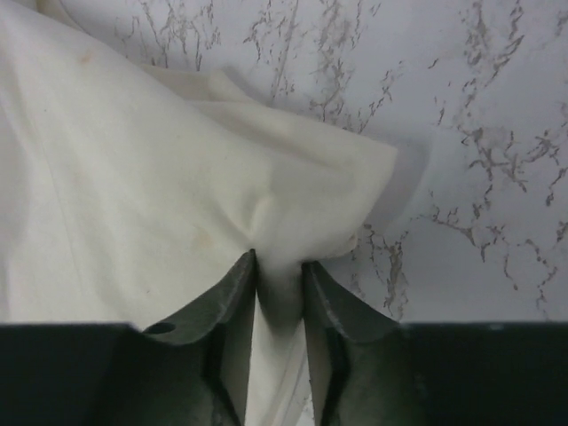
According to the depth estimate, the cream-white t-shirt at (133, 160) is 164 mm from the camera.
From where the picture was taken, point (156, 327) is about 75 mm away.
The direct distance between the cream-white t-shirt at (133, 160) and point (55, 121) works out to 57 mm.
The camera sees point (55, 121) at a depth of 180 mm.
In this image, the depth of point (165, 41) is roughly 169 mm.
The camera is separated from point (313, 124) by 135 mm.
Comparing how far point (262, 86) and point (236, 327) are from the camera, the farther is point (262, 86).
